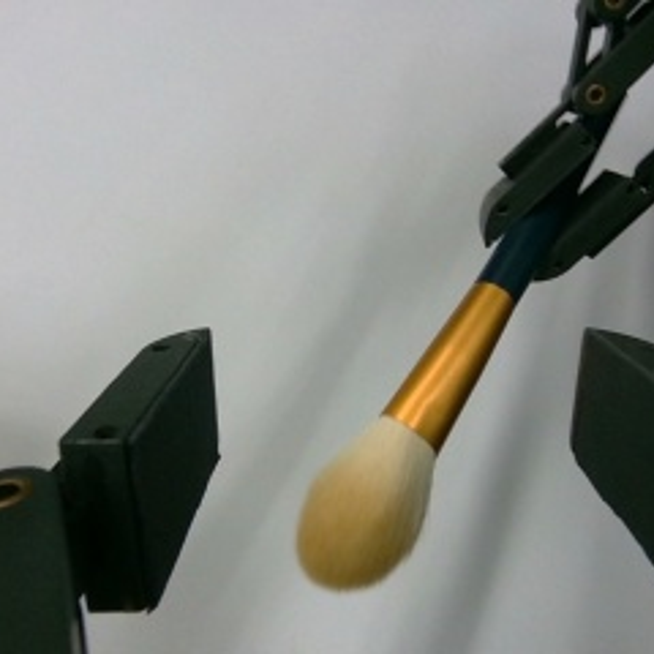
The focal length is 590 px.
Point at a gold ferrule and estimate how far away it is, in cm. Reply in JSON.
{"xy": [426, 404], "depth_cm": 13.0}
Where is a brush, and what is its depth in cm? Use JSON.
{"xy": [366, 502], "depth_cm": 11.7}
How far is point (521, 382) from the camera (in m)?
0.25
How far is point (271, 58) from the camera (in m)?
0.37
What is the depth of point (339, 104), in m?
0.35
